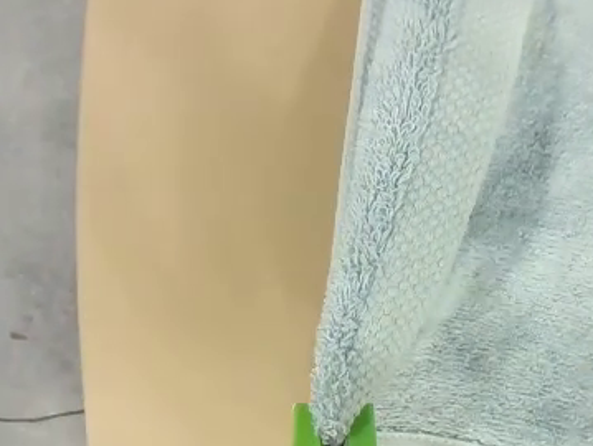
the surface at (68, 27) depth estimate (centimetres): 112
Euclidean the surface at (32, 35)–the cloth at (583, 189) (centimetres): 122
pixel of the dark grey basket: Not in the image
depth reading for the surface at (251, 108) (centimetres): 18
